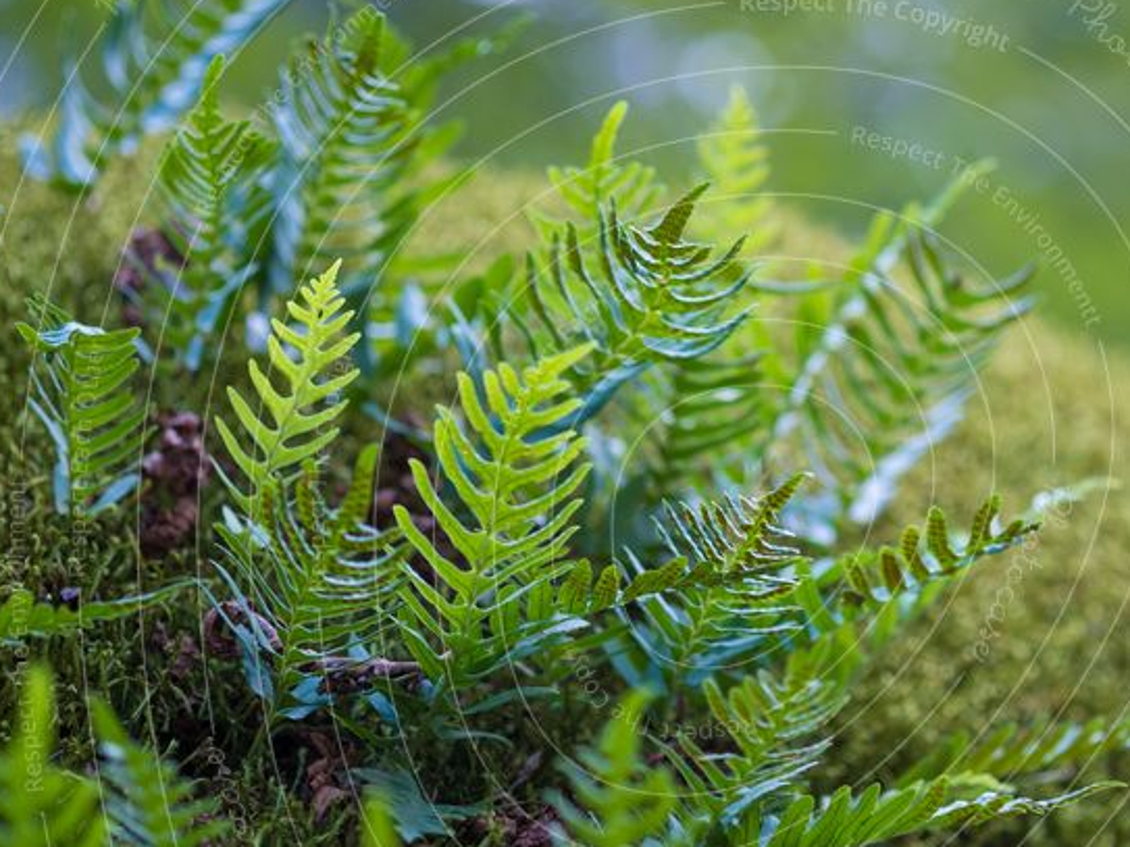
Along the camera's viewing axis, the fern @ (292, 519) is 0.609 m out.
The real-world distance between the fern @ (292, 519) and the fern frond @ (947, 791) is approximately 0.242 m.
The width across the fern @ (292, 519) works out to 0.048 m.
